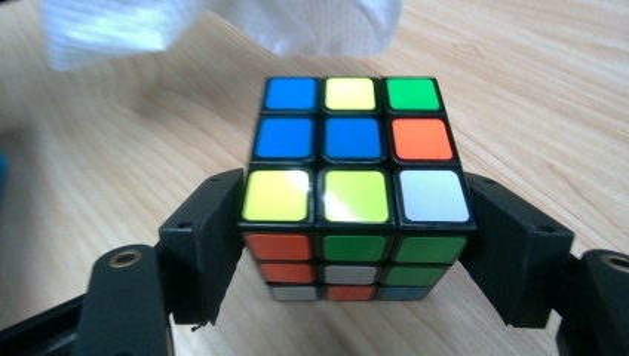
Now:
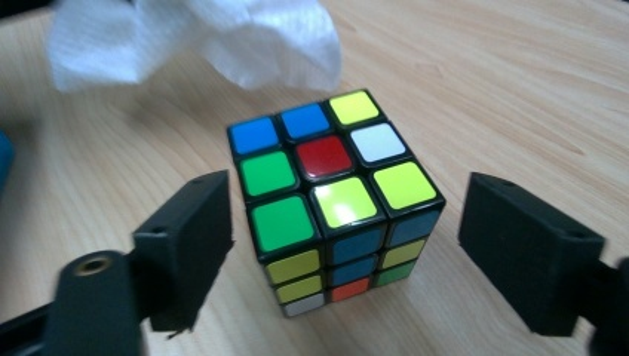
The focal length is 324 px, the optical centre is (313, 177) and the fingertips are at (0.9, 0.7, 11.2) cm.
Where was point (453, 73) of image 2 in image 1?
[493, 52]
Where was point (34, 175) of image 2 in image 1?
[36, 189]
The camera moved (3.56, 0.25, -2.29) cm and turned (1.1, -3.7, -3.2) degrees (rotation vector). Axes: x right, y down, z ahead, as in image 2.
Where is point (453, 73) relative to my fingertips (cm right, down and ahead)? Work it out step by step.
Same point in image 1: (493, 52)
Lens distortion: small
Corrected for the turn = (493, 52) rotated by (-1.1, 3.7, 3.2) degrees = (527, 65)
Parallax in x = 527 - 453 = 74 px
Pixels from centre = 527 - 313 = 214 px
Depth = (focal length × move right - pixels from centre × move ahead) / parallax = (324 × 3.56 - 214 × (-2.29)) / 74 = (1153.44 - (-490.06)) / 74 = 1643.5 / 74 = 22.2 cm
Right of the camera = (x - centre x) × depth / focal length = (453 - 313) × 22.2 / 324 = 9.6 cm
Down from the camera = (y - centre y) × depth / focal length = (73 - 177) × 22.2 / 324 = -7.1 cm
From the fingertips = (right, down, depth) - fingertips = (9.6, -7.1, 22.2) - (0.9, 0.7, 11.2) = (8.7, -7.8, 11.0) cm
If I closed now, would that point be between the fingertips? no
